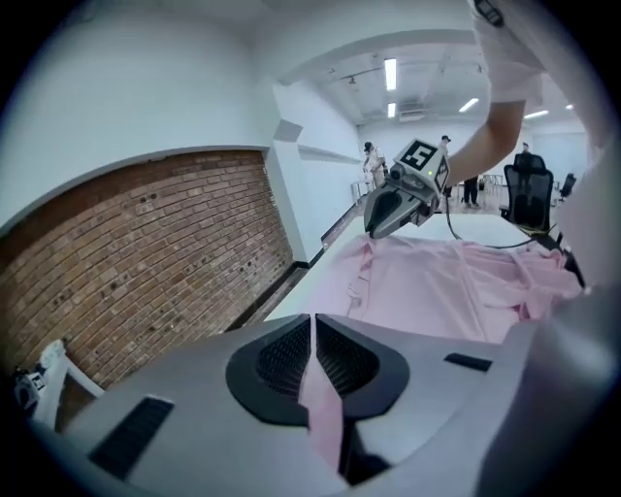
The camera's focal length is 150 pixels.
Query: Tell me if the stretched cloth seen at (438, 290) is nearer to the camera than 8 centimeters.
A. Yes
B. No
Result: B
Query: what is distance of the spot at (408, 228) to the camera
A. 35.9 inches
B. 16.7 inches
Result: B
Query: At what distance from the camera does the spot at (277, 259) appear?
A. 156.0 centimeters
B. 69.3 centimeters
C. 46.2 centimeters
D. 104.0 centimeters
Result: A
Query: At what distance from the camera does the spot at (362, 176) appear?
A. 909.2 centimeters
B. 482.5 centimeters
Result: B
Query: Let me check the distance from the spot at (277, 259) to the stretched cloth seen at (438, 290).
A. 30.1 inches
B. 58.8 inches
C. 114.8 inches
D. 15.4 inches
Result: B
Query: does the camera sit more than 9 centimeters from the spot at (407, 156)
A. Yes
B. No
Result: A
